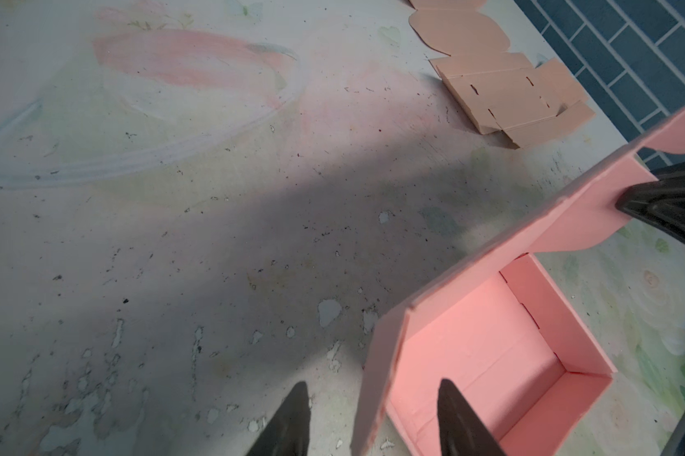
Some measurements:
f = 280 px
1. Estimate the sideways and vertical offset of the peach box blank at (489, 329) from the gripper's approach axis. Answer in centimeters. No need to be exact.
Right: 11 cm, down: 10 cm.
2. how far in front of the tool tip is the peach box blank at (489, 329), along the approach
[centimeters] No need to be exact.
12 cm.
